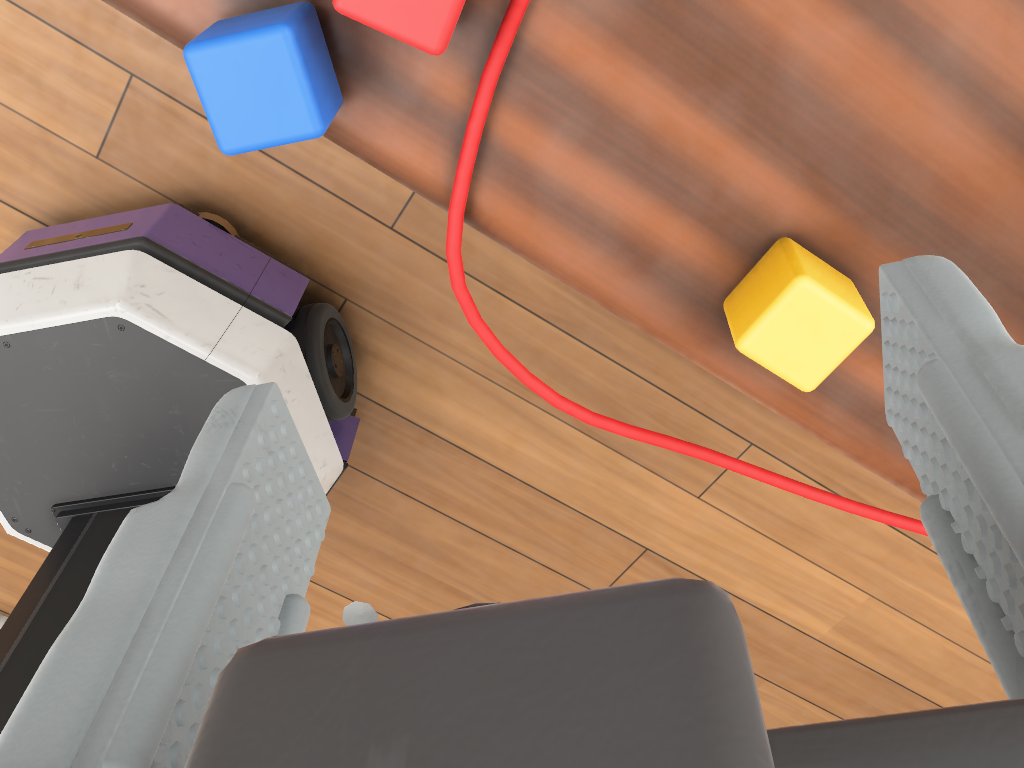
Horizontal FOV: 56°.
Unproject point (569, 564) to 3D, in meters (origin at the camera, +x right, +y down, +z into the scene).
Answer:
(0.096, 0.302, 1.618)

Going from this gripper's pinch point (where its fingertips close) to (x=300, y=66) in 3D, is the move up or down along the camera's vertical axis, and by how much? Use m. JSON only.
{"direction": "up", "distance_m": 0.135}

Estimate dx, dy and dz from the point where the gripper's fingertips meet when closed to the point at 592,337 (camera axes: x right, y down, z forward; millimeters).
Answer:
(104, -68, 1221)

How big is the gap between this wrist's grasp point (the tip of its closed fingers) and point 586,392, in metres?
1.276

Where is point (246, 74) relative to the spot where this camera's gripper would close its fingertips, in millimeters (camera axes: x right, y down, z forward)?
(-123, -133, 250)

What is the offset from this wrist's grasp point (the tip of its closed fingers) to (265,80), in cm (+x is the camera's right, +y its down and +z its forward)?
(-11.5, -13.0, 25.1)

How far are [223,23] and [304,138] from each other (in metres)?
0.065

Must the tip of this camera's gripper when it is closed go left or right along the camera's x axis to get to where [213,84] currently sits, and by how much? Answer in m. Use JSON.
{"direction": "left", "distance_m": 0.138}

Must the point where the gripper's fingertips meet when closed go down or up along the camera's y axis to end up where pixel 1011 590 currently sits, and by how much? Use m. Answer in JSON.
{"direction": "down", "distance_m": 0.021}

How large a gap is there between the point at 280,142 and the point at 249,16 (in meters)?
0.060

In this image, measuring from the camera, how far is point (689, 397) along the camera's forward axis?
142.8 centimetres

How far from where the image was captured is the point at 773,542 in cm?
157.4

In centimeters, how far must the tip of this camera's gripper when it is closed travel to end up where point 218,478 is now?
5.8

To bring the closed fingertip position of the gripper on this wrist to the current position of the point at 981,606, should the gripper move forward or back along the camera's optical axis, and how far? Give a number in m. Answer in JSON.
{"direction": "back", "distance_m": 0.043}

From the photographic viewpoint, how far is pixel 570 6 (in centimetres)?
43.5

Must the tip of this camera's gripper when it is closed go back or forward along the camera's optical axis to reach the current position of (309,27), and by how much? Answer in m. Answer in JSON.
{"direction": "forward", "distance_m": 0.264}

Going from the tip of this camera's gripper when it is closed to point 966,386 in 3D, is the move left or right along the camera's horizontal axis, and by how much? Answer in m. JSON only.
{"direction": "right", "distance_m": 0.043}

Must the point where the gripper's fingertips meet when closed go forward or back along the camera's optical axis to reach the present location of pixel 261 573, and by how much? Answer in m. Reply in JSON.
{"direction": "back", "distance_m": 0.018}

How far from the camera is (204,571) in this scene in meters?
0.120

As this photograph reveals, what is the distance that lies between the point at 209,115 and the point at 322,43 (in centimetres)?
6.2
